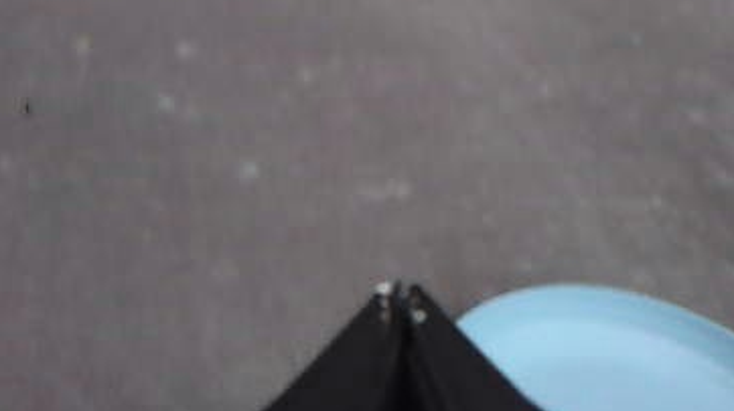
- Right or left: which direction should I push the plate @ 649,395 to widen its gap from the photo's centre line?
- Right.
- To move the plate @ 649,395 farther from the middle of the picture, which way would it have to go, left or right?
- Right.
